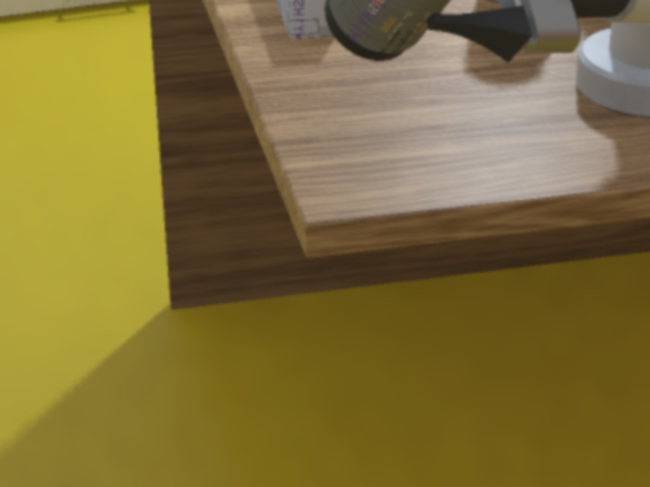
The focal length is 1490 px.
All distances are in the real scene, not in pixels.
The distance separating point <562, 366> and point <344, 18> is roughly 1.21 meters.
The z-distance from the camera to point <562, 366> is 2.19 meters.
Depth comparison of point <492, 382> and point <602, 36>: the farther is point <492, 382>.
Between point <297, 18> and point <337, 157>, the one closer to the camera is point <337, 157>.
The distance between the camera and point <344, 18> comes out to 1.08 meters.
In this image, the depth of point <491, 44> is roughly 1.08 meters.
